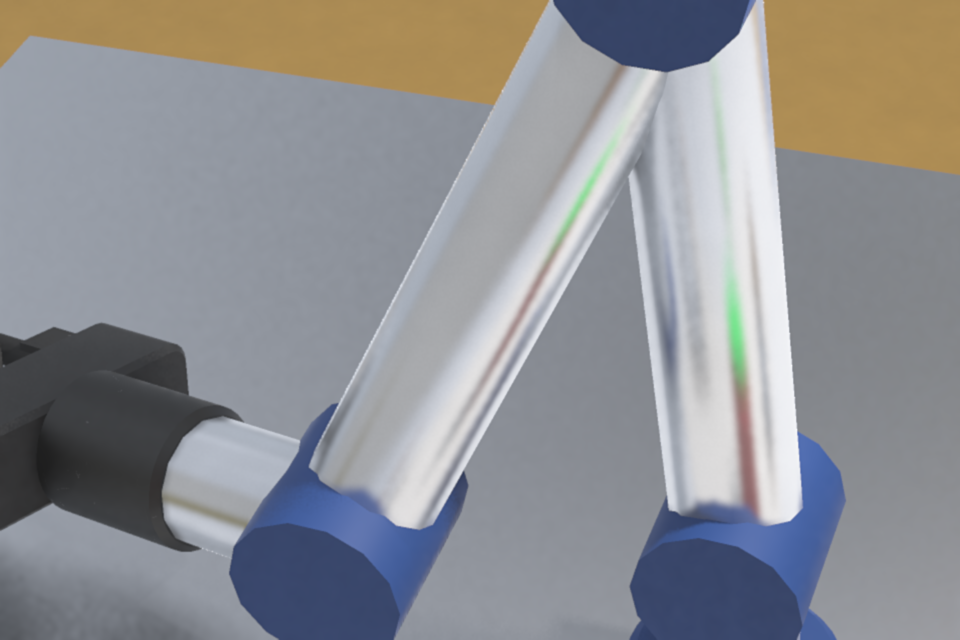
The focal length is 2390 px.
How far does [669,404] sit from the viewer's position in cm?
83.5

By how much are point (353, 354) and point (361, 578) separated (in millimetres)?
328

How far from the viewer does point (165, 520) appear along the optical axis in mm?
884

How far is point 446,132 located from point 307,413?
0.791ft

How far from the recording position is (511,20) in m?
3.09

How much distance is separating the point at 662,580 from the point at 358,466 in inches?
4.95

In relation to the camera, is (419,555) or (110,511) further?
(110,511)

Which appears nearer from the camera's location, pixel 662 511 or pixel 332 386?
pixel 662 511

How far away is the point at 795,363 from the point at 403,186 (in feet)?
0.80

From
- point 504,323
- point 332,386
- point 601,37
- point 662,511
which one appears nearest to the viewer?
point 601,37

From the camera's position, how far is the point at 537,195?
764mm

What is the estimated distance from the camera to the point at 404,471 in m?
0.82

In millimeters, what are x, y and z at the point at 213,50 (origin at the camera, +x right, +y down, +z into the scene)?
(-341, -345, 3054)

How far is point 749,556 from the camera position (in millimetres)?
846

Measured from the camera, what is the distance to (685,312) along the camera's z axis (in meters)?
0.80

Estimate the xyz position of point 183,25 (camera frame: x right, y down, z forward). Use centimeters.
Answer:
(-38.6, -38.3, 310.6)

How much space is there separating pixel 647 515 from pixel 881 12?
6.992 feet

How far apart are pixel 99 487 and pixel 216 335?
0.27 meters

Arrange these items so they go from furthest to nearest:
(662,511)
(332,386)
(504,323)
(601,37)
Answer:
(332,386), (662,511), (504,323), (601,37)

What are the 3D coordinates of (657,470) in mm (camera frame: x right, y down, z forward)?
(79, 67, 1067)

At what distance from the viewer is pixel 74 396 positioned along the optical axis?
91.2 cm

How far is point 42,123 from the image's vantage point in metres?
1.31
